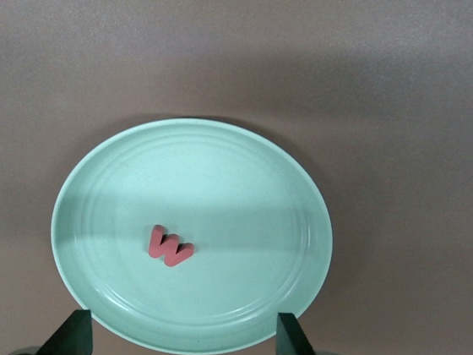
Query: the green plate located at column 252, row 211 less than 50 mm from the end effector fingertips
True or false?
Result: False.
